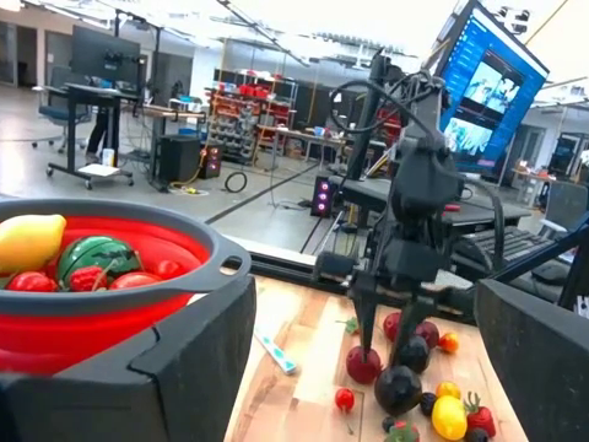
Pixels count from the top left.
Report fingertip-to-yellow fruit at (23, 240) range. Measure in cm. Number only.
30.0
Relative to the hand, does the red bowl at (26, 332) fall on the left or right?
left
If we only count the gripper's forward direction, how far is the red bowl at (26, 332) from the fingertips (cm)? Number only.
8.2
